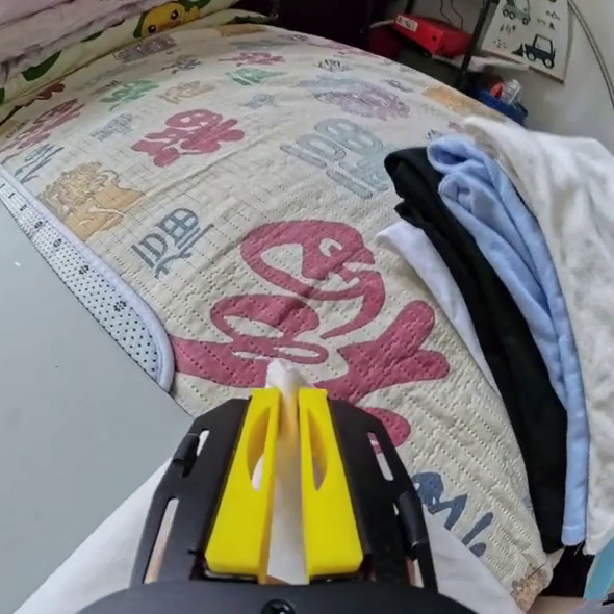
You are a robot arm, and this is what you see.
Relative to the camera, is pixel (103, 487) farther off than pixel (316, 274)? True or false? false
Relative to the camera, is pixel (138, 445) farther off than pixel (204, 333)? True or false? false
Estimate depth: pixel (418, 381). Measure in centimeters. approximately 28.0 centimeters
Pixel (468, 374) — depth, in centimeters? approximately 28.9 centimeters
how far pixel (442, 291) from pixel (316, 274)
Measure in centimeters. approximately 13.7 centimeters
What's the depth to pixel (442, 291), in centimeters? approximately 30.5 centimeters
